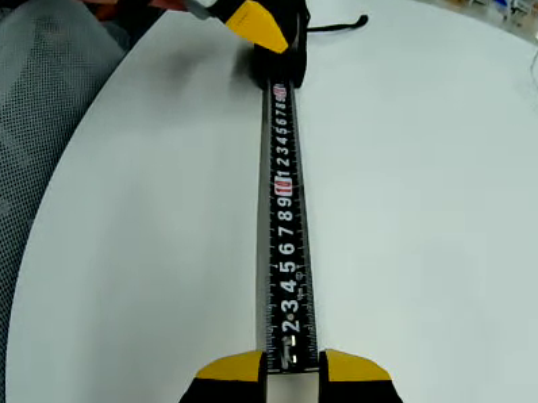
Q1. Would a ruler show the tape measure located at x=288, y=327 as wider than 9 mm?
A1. yes

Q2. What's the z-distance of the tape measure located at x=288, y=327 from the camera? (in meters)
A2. 0.119 m

